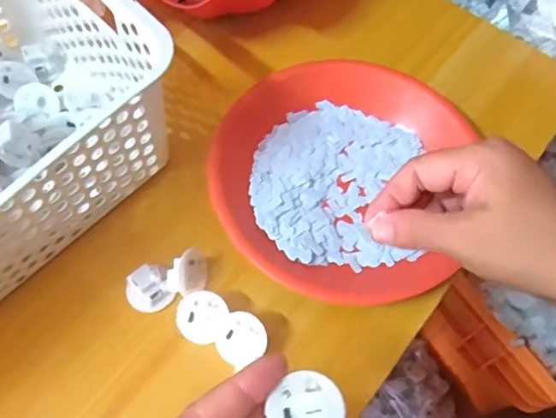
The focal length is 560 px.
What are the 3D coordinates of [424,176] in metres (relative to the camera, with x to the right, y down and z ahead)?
(0.081, -0.018, 0.310)

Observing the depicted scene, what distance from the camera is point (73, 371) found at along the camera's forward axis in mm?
358

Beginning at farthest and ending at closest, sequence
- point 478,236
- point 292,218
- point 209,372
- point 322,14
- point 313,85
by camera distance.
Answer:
point 322,14
point 313,85
point 292,218
point 209,372
point 478,236

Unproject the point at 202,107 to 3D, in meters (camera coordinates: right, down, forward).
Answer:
(-0.060, -0.080, 0.445)

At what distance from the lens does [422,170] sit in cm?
31.1

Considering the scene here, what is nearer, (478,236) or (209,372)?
(478,236)

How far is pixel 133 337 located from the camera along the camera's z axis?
0.37m

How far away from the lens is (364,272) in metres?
0.39

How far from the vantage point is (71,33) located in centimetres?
43.0

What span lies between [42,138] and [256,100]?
15.6cm

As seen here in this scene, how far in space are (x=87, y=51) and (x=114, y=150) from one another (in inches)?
5.01

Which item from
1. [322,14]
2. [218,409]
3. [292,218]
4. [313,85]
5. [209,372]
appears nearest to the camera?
[218,409]

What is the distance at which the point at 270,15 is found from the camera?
49.7 centimetres

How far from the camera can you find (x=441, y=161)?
12.09 inches

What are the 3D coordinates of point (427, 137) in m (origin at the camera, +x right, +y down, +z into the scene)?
(0.116, -0.055, 0.438)

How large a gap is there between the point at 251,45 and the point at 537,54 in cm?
25.5

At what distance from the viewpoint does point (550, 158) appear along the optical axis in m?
0.60

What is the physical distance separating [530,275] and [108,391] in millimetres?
256

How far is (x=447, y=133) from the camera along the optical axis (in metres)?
0.43

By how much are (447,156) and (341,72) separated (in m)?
0.16

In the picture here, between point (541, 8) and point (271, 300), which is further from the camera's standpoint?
point (541, 8)

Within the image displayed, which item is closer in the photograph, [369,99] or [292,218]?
[292,218]

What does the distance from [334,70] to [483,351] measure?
0.42 m
